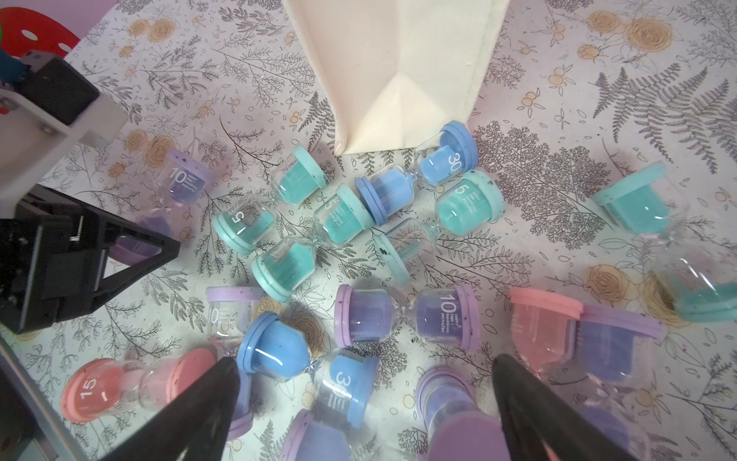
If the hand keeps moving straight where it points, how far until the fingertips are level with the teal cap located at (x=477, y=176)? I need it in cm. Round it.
13
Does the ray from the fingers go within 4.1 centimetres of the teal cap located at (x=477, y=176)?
no
